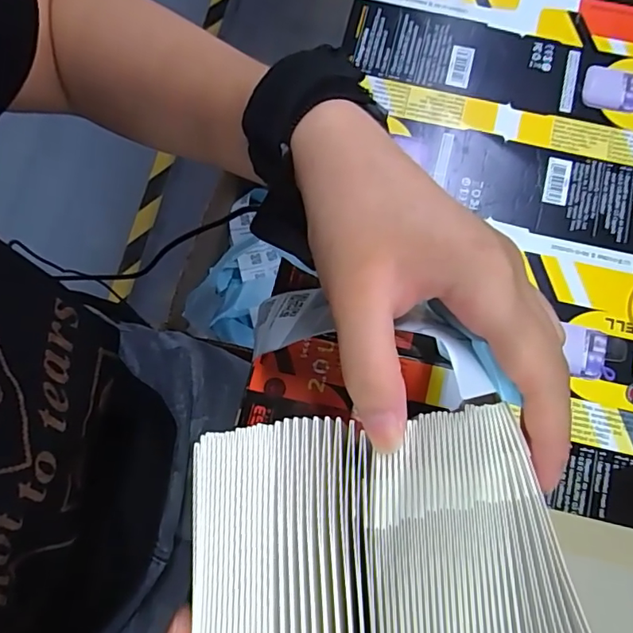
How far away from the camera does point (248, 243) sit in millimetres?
835

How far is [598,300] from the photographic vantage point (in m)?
0.293

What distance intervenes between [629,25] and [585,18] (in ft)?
0.092

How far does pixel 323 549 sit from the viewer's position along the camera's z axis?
0.154m

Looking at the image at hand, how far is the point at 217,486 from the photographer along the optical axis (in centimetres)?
16.1

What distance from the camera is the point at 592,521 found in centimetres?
25.9

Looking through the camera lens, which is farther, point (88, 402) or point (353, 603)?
point (88, 402)

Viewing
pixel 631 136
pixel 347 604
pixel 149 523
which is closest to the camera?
pixel 347 604

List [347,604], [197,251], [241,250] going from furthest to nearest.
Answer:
[241,250] > [197,251] > [347,604]

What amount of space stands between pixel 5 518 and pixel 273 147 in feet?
0.653

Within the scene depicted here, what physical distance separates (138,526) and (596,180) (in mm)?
373

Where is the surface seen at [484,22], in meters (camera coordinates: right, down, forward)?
(0.113, -0.194, 0.352)

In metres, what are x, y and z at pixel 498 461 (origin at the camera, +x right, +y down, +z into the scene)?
(0.058, 0.047, 0.159)

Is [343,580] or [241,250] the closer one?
[343,580]

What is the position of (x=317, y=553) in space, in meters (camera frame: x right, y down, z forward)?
(0.000, 0.074, 0.154)

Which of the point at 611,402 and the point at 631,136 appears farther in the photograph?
the point at 631,136

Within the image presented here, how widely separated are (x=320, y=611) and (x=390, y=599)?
0.070 ft

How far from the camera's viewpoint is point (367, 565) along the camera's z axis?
0.152m

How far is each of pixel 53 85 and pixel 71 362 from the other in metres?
0.140

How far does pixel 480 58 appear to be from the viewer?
345 millimetres

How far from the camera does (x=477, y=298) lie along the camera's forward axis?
153 mm

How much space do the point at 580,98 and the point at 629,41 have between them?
5.5cm

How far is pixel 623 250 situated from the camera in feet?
0.986
